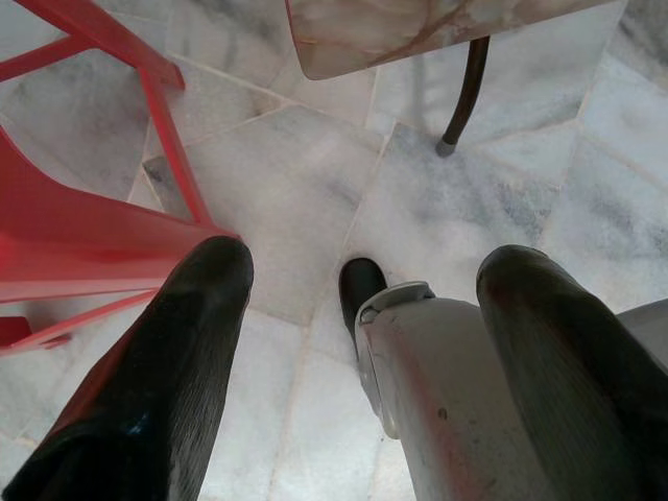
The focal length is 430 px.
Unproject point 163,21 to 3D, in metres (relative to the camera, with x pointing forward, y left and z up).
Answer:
(0.622, 0.252, 0.346)

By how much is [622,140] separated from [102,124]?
79.1cm

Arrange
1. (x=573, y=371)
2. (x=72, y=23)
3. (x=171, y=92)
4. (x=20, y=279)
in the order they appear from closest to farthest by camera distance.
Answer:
1. (x=573, y=371)
2. (x=20, y=279)
3. (x=72, y=23)
4. (x=171, y=92)

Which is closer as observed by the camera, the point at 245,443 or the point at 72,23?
the point at 72,23

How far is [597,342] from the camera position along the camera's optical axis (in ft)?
0.217

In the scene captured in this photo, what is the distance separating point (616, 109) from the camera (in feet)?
2.112

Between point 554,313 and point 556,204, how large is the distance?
25.72 inches

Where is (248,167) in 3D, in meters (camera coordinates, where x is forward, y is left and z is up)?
(0.631, 0.126, 0.129)

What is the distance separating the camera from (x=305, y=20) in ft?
0.899

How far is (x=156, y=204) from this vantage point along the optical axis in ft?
2.069

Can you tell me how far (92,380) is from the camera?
60 mm

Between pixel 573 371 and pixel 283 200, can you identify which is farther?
pixel 283 200

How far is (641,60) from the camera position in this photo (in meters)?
0.643

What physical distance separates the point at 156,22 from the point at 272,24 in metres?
0.173

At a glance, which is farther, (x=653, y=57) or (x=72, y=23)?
(x=653, y=57)

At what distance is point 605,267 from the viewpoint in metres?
0.651

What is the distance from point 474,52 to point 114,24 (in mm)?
402

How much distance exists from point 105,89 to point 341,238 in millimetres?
416

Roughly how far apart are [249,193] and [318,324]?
0.220m

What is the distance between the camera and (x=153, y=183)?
2.071 ft

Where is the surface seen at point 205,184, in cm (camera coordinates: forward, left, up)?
(63.0, 19.1, 10.4)

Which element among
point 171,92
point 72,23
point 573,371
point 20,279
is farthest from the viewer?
point 171,92

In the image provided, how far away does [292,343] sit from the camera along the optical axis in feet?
2.072
